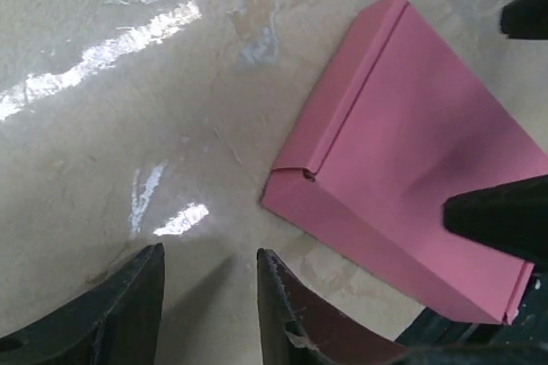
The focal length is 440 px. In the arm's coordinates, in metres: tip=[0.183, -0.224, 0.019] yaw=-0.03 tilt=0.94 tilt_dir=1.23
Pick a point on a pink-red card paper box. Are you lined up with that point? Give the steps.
Pink-red card paper box: pixel (399, 131)
Where the gripper would land, going straight down: (197, 252)
Gap right in the picture ~ 0.071 m
Gap up in the picture ~ 0.045 m
Picture right, in the arm's axes = (cos(yaw), sin(yaw)) = (cos(-0.03), sin(-0.03)) = (1.000, -0.030)
Picture up, in the arm's axes = (-sin(yaw), cos(yaw)) = (0.030, 1.000)
Move = gap right * picture right + gap up * picture up = 0.071 * (1.000, -0.030) + 0.045 * (0.030, 1.000) = (0.072, 0.043) m
New position = tip + move = (0.183, -0.224) + (0.072, 0.043) = (0.255, -0.181) m
Length of the move = sqrt(0.072**2 + 0.043**2) = 0.084 m
Lined up (within 0.02 m)? 0.084 >= 0.02, so no
